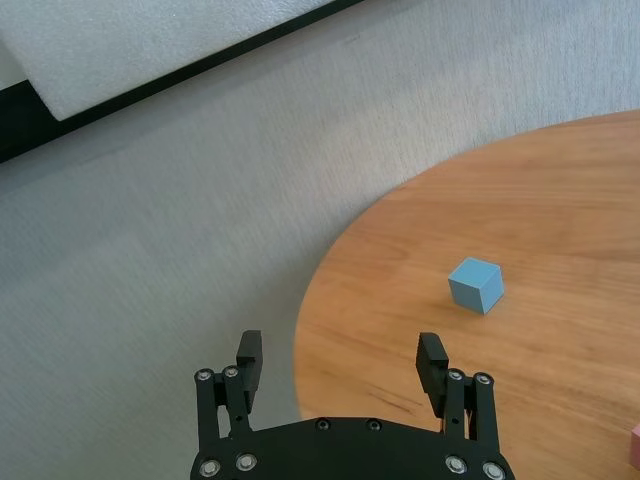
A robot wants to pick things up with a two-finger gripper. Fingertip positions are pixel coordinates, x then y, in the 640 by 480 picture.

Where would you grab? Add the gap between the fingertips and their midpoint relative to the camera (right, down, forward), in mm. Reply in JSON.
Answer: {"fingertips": [[467, 315], [505, 278]], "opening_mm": 52, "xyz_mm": [143, 44, 326]}

